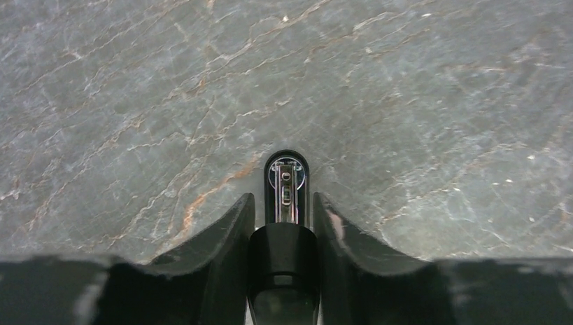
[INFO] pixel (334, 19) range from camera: 267 millimetres
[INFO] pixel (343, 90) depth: 257 millimetres
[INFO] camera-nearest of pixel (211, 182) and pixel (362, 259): Pixel (362, 259)
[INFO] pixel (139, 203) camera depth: 258 millimetres
